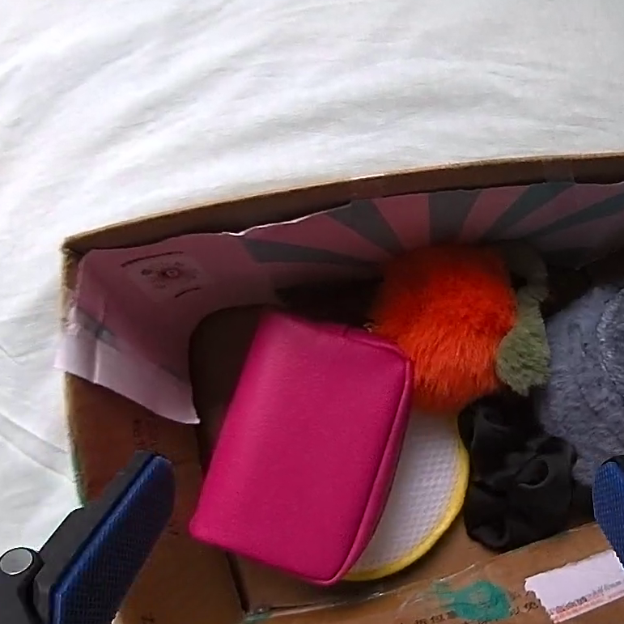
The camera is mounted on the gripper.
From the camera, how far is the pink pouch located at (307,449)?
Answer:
17.3 centimetres
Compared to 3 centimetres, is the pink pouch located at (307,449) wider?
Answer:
yes
